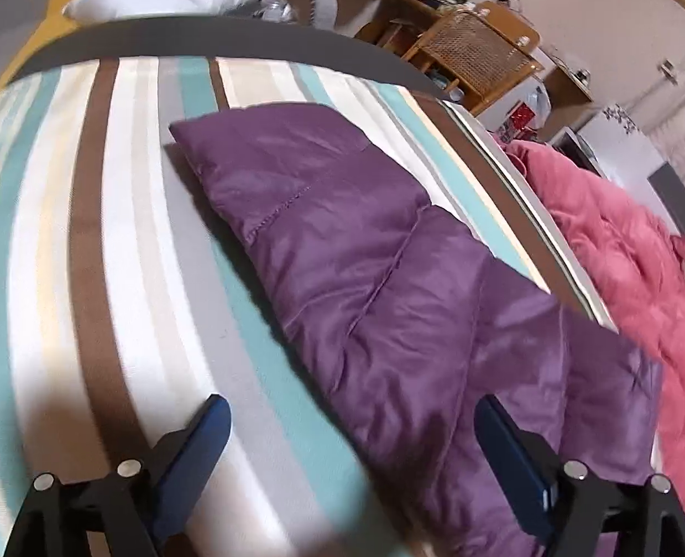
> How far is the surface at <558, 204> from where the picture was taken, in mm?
384 mm
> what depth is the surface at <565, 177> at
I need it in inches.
15.5 in
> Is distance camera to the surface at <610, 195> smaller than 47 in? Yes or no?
yes
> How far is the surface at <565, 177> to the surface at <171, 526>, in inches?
21.0 in
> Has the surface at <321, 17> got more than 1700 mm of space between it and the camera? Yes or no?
no
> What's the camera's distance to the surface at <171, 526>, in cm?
5.9 cm
